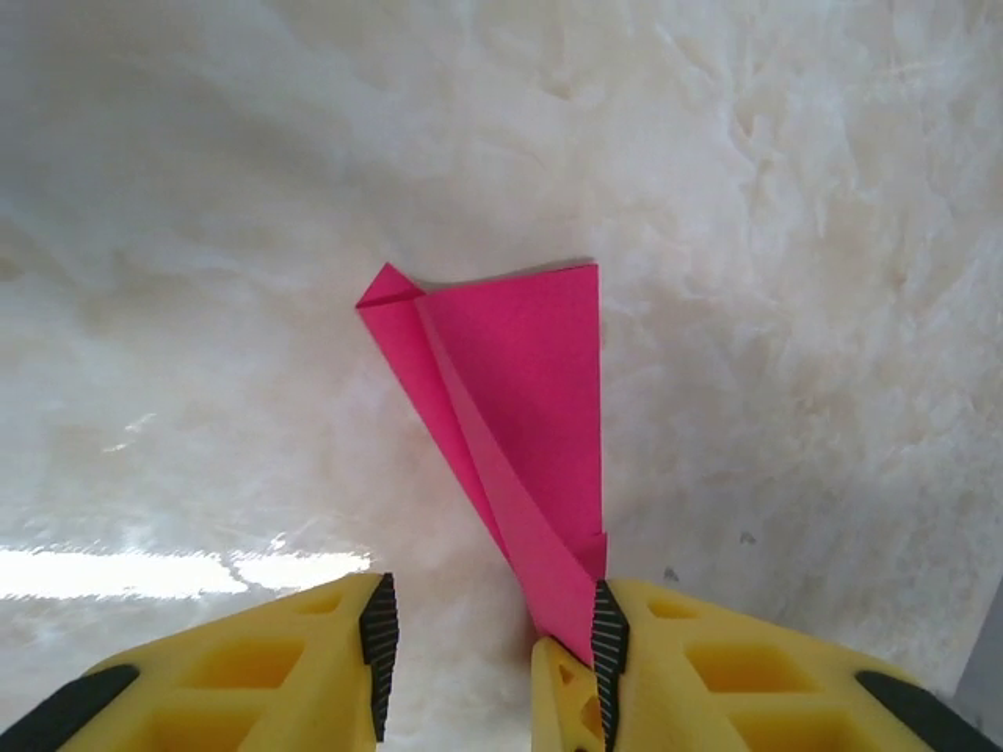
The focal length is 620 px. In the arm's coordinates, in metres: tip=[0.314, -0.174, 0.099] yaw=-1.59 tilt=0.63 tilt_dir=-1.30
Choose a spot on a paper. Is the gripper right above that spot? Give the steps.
Paper: at (492, 359)
Going straight down, the gripper lands at: (307, 434)
Gap right in the image ≈ 0.057 m
Gap up in the image ≈ 0.013 m
Image right, in the arm's axes = (cos(yaw), sin(yaw)) = (cos(-1.59), sin(-1.59)) = (-0.019, -1.000)
Image up, in the arm's axes = (-sin(yaw), cos(yaw)) = (1.000, -0.019)
Move = gap right * image right + gap up * image up = 0.057 * (-0.019, -1.000) + 0.013 * (1.000, -0.019) = (0.012, -0.057) m
Target = tip + move = (0.314, -0.174) + (0.012, -0.057) = (0.326, -0.231) m
Length of the move = sqrt(0.012^2 + (-0.057)^2) = 0.058 m
Lined up (within 0.02 m)? 0.058 >= 0.02, so no
